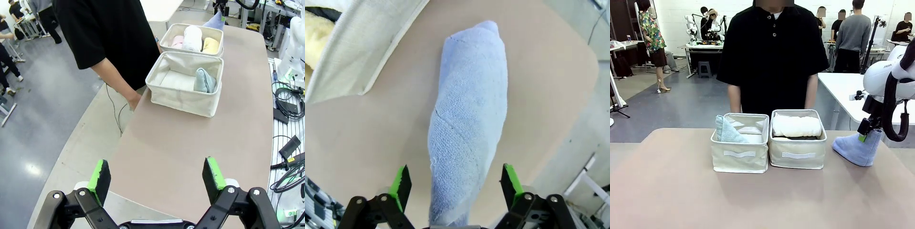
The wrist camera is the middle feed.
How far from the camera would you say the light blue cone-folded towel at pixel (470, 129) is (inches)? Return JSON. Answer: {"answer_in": 6.0}
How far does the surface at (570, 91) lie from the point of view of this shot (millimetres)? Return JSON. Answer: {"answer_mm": 265}
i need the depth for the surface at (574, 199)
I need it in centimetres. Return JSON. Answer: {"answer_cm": 147.1}
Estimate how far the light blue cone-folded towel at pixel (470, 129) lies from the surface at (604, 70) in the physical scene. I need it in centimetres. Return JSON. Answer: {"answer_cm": 172.6}
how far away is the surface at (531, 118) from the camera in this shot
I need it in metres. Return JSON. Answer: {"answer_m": 0.276}
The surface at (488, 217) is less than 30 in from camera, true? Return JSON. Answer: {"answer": true}
